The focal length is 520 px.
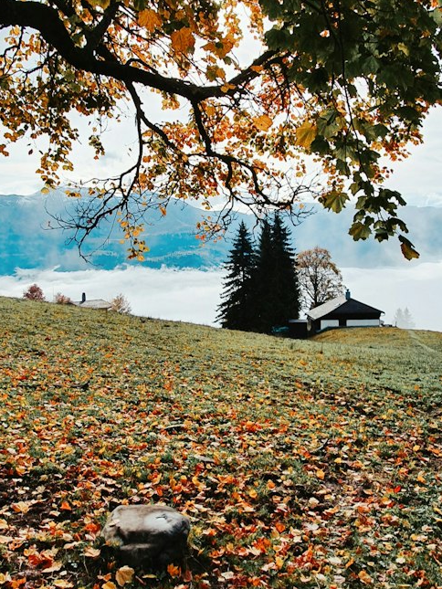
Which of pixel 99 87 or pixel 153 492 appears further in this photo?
pixel 99 87

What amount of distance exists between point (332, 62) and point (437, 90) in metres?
0.66

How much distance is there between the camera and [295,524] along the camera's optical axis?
584cm

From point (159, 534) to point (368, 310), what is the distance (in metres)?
63.1

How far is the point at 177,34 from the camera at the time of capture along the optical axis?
10.6ft

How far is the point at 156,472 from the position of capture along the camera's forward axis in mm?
6646

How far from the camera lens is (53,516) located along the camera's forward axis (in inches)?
206

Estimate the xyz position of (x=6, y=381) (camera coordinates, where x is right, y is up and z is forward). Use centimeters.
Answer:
(-417, -168, 1031)

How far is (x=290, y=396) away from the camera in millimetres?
11872

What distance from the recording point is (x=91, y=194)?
291 inches

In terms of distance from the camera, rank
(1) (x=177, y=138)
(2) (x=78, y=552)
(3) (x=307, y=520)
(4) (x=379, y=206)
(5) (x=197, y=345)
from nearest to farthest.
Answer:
(4) (x=379, y=206), (2) (x=78, y=552), (3) (x=307, y=520), (1) (x=177, y=138), (5) (x=197, y=345)

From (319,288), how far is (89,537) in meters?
73.3

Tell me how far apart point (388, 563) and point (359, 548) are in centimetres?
32

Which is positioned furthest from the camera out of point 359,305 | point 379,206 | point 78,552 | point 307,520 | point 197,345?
point 359,305

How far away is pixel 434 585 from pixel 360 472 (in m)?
2.69

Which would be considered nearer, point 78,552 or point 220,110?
point 78,552

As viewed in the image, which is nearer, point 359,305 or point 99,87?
point 99,87

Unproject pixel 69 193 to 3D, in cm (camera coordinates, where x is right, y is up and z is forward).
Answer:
(-216, 146, 748)

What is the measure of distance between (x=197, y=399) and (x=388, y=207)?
8251 millimetres

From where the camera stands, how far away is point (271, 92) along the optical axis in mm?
7883

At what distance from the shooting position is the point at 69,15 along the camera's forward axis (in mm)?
5118

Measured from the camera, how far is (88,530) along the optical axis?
502 centimetres

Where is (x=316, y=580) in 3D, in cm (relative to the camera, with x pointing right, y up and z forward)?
(87, -260, 482)
